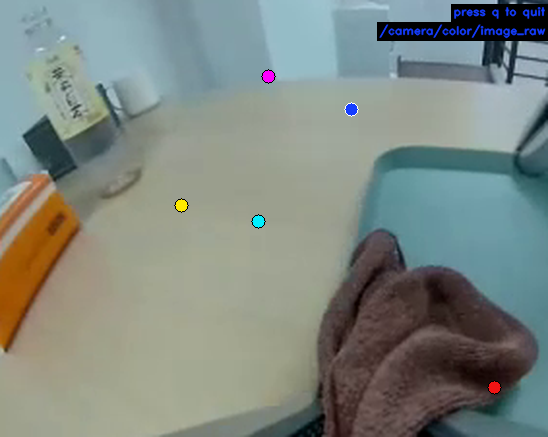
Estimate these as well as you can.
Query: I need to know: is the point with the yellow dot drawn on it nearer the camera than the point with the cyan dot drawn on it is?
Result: nope
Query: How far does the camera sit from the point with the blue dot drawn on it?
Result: 38.0 centimetres
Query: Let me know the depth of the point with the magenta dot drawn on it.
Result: 99.8 centimetres
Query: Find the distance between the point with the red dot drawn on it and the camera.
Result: 8.0 centimetres
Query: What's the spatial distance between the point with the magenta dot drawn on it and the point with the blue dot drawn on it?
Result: 71.9 centimetres
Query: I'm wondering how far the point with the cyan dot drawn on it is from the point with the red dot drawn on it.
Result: 19.5 centimetres
